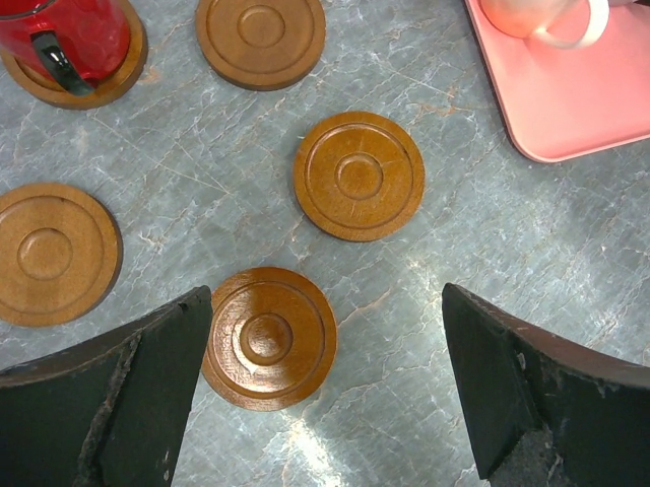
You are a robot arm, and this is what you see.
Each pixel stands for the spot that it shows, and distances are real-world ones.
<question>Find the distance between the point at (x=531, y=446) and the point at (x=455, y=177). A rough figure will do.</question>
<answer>Estimated: 288 millimeters.</answer>
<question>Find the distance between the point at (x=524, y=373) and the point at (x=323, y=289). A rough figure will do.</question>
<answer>Estimated: 243 millimeters.</answer>
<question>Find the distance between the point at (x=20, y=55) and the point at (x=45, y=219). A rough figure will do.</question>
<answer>Estimated: 115 millimeters.</answer>
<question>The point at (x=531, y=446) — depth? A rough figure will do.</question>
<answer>Maybe 83 millimeters.</answer>
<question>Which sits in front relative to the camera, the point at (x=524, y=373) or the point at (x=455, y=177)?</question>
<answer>The closer one is the point at (x=524, y=373).</answer>
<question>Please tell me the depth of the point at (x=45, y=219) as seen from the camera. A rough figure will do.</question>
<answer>Somewhere near 303 millimeters.</answer>
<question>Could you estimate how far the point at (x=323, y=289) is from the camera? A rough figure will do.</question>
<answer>Its depth is about 324 millimeters.</answer>
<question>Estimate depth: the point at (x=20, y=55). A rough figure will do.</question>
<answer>264 millimeters or so.</answer>
